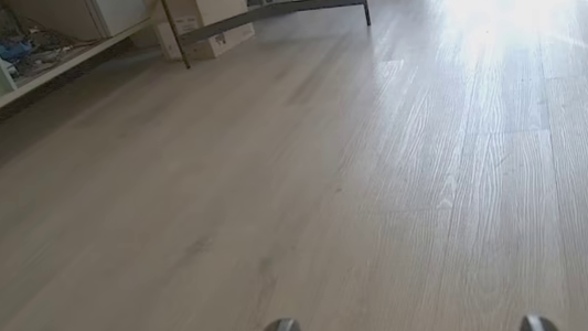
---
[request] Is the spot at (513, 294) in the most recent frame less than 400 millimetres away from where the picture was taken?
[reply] No.
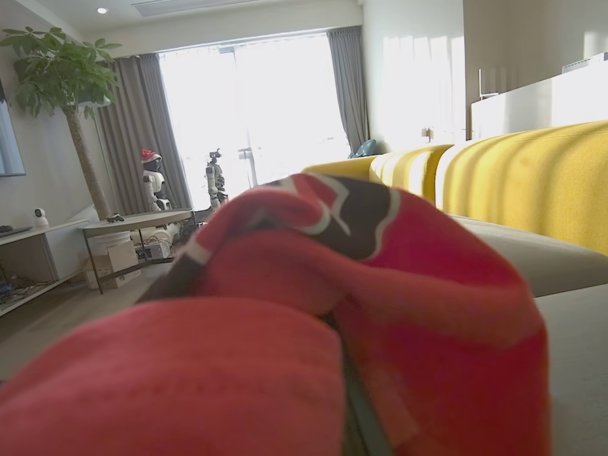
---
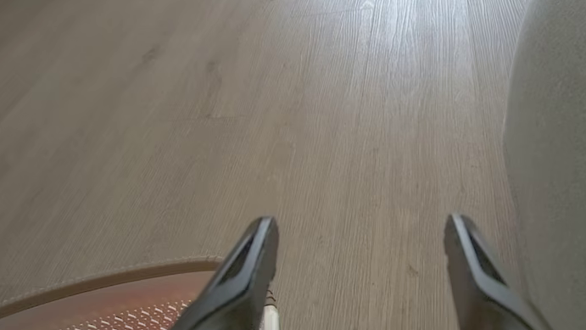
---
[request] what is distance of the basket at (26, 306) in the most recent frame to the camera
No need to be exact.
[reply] 338 millimetres.
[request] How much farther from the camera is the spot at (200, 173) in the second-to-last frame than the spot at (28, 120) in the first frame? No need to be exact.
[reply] 1791 millimetres.
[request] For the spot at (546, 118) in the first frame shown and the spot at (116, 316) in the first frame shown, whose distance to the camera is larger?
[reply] The spot at (546, 118) in the first frame shown.
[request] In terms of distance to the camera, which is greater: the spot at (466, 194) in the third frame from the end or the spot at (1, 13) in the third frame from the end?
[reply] The spot at (1, 13) in the third frame from the end.
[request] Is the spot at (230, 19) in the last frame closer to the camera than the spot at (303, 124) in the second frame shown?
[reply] Yes.
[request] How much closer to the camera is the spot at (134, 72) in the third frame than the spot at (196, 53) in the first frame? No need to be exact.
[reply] 1404 millimetres.
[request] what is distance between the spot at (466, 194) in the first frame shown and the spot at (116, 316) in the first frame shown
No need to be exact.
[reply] 614 millimetres.
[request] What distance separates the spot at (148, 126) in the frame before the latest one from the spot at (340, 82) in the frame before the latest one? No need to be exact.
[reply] 2263 millimetres.
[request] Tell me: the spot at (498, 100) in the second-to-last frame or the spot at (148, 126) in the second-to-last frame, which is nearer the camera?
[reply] The spot at (498, 100) in the second-to-last frame.
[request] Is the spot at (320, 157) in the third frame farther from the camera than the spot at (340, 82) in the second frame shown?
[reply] No.
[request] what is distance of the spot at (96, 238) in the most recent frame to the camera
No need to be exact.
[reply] 613 millimetres.
